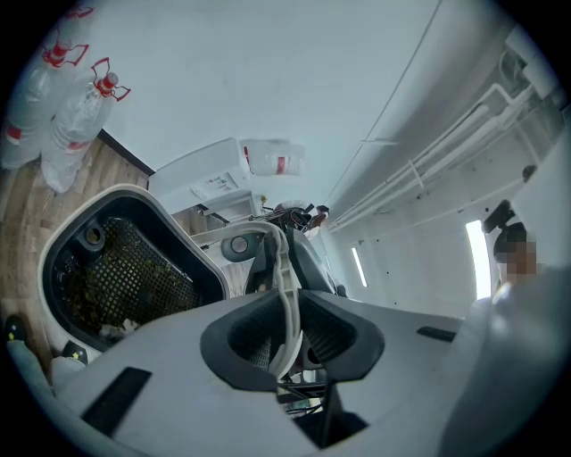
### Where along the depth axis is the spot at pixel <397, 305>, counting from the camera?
2.813 m.

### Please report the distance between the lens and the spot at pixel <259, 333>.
0.079 m.

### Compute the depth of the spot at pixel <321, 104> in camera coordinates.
0.733 m.

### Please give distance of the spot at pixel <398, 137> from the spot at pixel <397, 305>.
4.045 m.

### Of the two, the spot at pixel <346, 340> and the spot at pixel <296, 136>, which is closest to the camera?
The spot at pixel <346, 340>.

